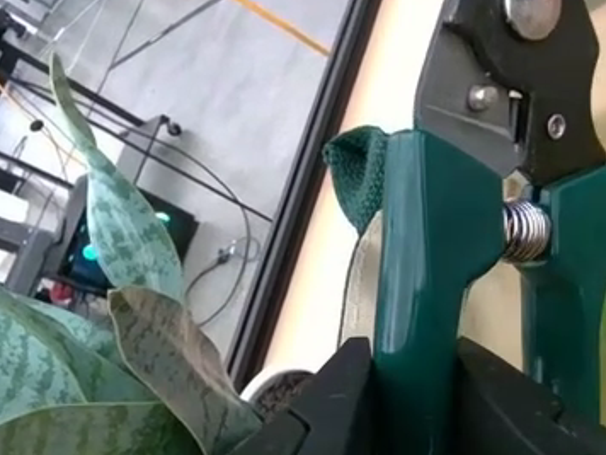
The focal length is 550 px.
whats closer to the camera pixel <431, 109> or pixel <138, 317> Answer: pixel <431, 109>
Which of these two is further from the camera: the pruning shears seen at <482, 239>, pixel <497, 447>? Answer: the pruning shears seen at <482, 239>
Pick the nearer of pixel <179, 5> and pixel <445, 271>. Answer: pixel <445, 271>
